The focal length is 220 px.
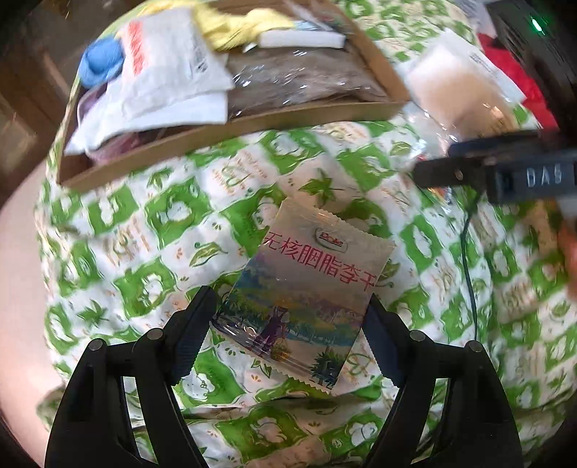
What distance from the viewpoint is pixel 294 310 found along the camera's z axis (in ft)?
0.322

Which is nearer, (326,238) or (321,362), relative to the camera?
(321,362)

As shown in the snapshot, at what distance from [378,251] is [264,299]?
62 mm

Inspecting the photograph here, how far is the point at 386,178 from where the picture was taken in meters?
0.141

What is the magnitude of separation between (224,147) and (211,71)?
5.2 cm

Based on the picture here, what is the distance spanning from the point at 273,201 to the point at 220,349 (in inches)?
3.44

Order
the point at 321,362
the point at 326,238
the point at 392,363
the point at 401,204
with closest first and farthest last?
the point at 392,363
the point at 321,362
the point at 326,238
the point at 401,204

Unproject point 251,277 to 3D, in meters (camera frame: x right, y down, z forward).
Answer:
(-0.018, 0.021, 0.106)

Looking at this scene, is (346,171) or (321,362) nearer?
(321,362)

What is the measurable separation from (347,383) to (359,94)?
0.619 ft

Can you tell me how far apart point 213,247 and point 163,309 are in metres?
0.047

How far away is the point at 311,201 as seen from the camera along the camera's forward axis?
12.8cm

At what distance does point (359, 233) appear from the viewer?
11.3 cm

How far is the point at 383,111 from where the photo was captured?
137 millimetres

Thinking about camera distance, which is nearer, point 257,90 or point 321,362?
point 321,362

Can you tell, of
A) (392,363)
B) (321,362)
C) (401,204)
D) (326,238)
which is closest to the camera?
(392,363)

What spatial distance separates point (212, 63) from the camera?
10.5 centimetres

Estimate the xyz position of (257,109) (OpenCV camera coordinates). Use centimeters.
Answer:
(-2.1, -8.6, 13.7)

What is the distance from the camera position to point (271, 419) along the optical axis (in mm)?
91

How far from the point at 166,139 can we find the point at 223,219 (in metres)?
0.058

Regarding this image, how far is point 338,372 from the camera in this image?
8.6cm

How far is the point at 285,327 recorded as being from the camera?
0.096 metres

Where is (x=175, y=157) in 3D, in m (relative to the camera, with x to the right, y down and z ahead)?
(-0.072, -0.049, 0.125)
